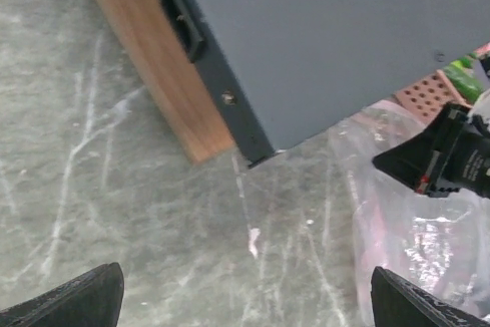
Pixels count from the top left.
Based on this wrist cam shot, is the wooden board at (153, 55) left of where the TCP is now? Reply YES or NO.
YES

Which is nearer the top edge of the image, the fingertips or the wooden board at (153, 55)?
the wooden board at (153, 55)

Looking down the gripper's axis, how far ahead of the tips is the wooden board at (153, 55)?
around 31.0 centimeters

